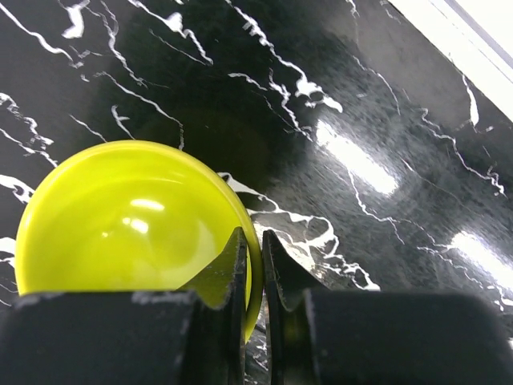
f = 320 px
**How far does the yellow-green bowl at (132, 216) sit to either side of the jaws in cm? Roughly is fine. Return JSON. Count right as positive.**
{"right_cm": -6}

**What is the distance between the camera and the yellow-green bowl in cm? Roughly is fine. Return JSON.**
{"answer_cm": 16}

